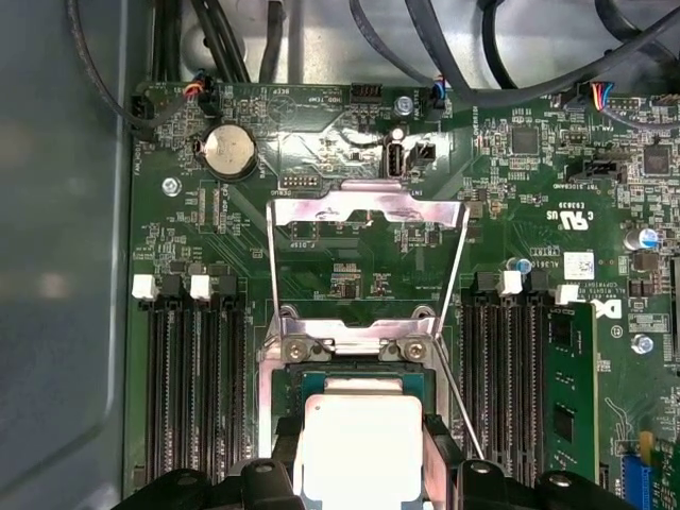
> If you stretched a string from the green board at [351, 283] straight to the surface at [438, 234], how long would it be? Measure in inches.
Around 1.6 inches
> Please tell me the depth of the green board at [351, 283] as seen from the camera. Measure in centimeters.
Around 17.1 centimeters
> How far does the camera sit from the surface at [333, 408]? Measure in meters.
Around 0.149 meters
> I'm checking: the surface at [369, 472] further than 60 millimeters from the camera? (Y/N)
Y
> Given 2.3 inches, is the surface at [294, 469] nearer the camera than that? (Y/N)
N
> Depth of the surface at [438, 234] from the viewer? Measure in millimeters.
Around 174 millimeters
